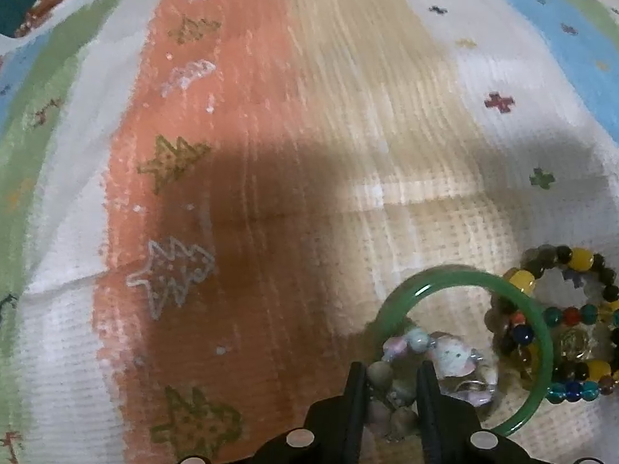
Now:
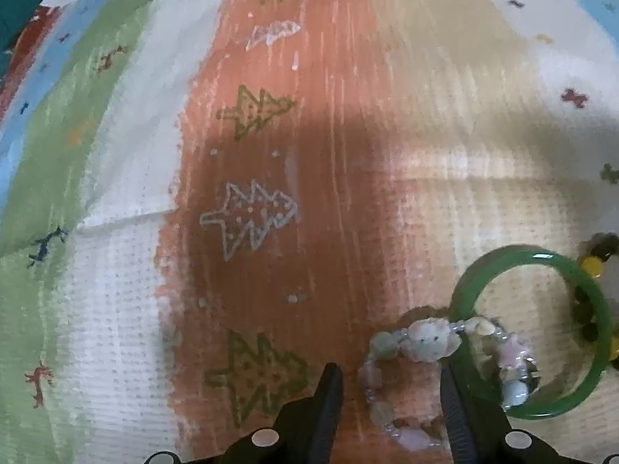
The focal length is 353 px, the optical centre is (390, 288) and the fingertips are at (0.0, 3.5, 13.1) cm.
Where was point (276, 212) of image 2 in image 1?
[195, 267]
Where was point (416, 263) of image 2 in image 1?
[335, 302]
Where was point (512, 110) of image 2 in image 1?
[431, 125]
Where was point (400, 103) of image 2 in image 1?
[313, 135]
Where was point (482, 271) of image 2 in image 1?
[404, 300]
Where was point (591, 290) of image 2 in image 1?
[526, 305]
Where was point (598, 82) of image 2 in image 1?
[527, 81]
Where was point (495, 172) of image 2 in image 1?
[412, 196]
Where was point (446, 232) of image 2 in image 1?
[364, 267]
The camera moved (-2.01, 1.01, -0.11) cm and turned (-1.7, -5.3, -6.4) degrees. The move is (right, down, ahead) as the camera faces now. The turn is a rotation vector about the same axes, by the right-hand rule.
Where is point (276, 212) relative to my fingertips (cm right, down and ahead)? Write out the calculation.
In image 1: (195, 267)
Lens distortion: too large to triangulate
Estimated depth ≈ 14.2 cm
Right of the camera ≈ -4.8 cm
Down from the camera ≈ -3.2 cm
Offset = (right, down, depth) - fingertips = (-4.8, -3.2, 14.2) - (0.0, 3.5, 13.1) = (-4.8, -6.7, 1.1) cm
Between the fingers? no
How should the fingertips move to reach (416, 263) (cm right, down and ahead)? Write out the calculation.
In image 1: (335, 302)
Lens distortion: small
Corrected for the turn = (335, 302) rotated by (1.7, 5.3, 6.4) degrees = (367, 287)
Disparity in x = 367 - 416 = -49 px
Pixels from centre = 367 - 390 = -23 px
Depth = (focal length * move right - pixels from centre * move ahead) / disparity = (353 * (-2.01) - (-23) * (-0.11)) / (-49) = (-709.53 - 2.53) / (-49) = -712.06 / (-49) = 14.5 cm
Right of the camera = (x - centre x) * depth / focal length = (416 - 390) * 14.5 / 353 = 1.1 cm
Down from the camera = (y - centre y) * depth / focal length = (263 - 288) * 14.5 / 353 = -1.0 cm
Offset = (right, down, depth) - fingertips = (1.1, -1.0, 14.5) - (0.0, 3.5, 13.1) = (1.1, -4.5, 1.4) cm
Between the fingers? no
